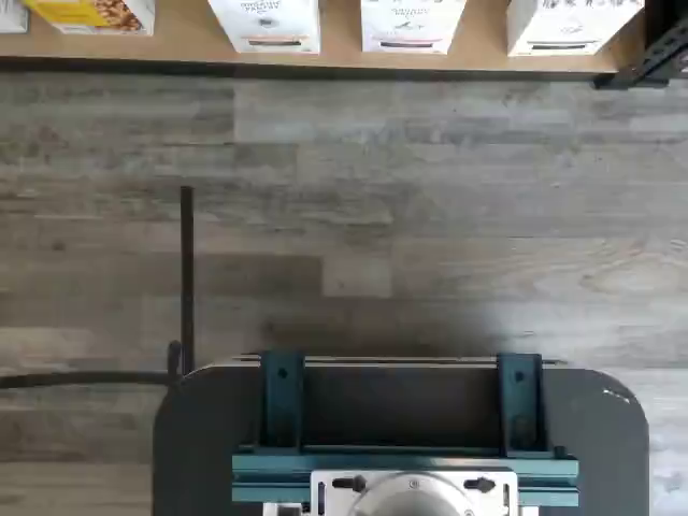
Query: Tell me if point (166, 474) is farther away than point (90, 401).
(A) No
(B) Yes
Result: A
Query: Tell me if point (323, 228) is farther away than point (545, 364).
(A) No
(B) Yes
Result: B
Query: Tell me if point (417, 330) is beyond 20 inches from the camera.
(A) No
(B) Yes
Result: B
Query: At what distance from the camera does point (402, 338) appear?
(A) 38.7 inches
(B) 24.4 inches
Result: A
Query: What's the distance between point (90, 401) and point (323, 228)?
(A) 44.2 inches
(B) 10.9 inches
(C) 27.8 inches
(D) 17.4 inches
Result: D
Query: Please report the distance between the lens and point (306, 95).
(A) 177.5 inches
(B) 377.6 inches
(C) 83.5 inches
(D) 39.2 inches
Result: D
